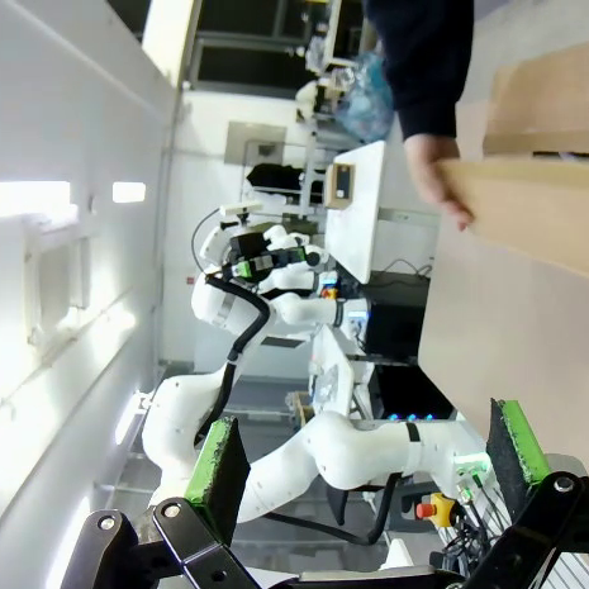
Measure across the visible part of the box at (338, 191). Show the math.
Actual size: about 21.7 cm
Edge pixels: (337, 208), (341, 164)
Size in pixels = sqrt((341 - 337)^2 + (208 - 164)^2) = 44 px
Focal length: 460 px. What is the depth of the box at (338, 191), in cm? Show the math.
Distance from the camera = focal length * actual size / size in pixels = 460 * 21.7 / 44 = 226.9 cm
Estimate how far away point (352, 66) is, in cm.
414.3
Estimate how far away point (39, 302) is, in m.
2.576
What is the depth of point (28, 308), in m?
2.423
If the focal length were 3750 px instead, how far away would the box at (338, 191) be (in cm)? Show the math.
Distance from the camera = focal length * actual size / size in pixels = 3750 * 21.7 / 44 = 1849.4 cm
